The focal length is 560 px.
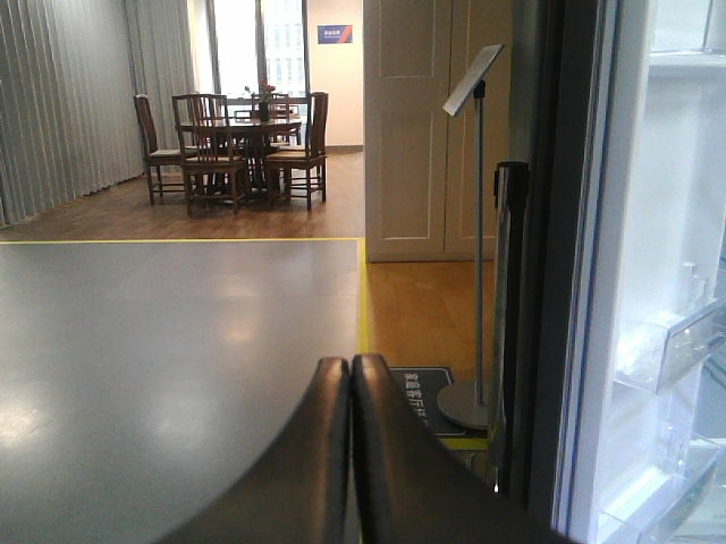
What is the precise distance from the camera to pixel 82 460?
5.565ft

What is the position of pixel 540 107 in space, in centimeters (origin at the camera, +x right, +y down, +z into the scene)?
(22.0, -16.2, 65.0)

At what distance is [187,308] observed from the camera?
286.4 cm

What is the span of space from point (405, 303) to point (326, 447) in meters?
2.802

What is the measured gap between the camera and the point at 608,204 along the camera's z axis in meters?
0.633

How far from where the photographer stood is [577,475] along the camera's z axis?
72.7 centimetres

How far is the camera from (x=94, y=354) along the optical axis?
2.392 meters

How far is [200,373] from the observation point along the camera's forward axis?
2.188 metres

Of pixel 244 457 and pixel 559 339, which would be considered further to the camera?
pixel 244 457

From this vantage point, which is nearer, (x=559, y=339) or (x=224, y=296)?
(x=559, y=339)

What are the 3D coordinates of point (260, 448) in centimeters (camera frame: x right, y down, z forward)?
(-27.3, 61.2, 171.9)

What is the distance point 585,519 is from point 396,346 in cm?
164.2

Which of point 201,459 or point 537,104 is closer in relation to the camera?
point 537,104

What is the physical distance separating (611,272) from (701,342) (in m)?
0.226

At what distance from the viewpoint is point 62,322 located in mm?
2747

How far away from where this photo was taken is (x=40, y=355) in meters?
2.398

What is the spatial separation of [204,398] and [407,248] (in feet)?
6.274
